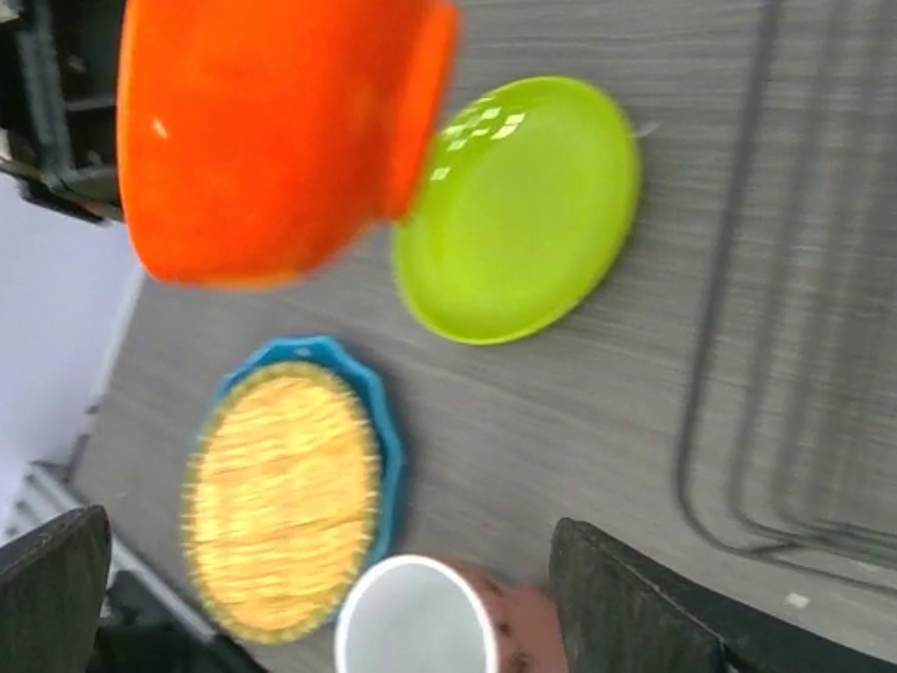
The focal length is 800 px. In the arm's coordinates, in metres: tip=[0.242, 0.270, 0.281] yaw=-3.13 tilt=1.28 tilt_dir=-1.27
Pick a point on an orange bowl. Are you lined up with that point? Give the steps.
Orange bowl: pixel (264, 125)
Going straight down, the gripper lands at: (771, 612)
Gap right in the image ≈ -0.002 m
Gap up in the image ≈ 0.082 m
Image right, in the arm's axes = (cos(yaw), sin(yaw)) = (cos(-3.13), sin(-3.13)) = (-1.000, -0.012)
Image up, in the arm's axes = (-sin(yaw), cos(yaw)) = (0.012, -1.000)
Move = gap right × image right + gap up × image up = -0.002 × (-1.000, -0.012) + 0.082 × (0.012, -1.000) = (0.003, -0.082) m
New position = tip + move = (0.242, 0.270) + (0.003, -0.082) = (0.245, 0.188) m
Length of the move = √(0.003² + (-0.082)²) = 0.082 m
Lined up (within 0.02 m)? 0.082 ≥ 0.02, so no
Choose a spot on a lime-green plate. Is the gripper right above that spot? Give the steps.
Lime-green plate: pixel (512, 206)
Going straight down, the gripper lands at: (771, 612)
Gap right in the image ≈ -0.099 m
Gap up in the image ≈ 0.229 m
Image right, in the arm's axes = (cos(yaw), sin(yaw)) = (cos(-3.13), sin(-3.13)) = (-1.000, -0.012)
Image up, in the arm's axes = (-sin(yaw), cos(yaw)) = (0.012, -1.000)
Move = gap right × image right + gap up × image up = -0.099 × (-1.000, -0.012) + 0.229 × (0.012, -1.000) = (0.102, -0.228) m
New position = tip + move = (0.242, 0.270) + (0.102, -0.228) = (0.344, 0.042) m
Length of the move = √(0.102² + (-0.228)²) = 0.250 m
Lined up (within 0.02 m)? 0.250 ≥ 0.02, so no
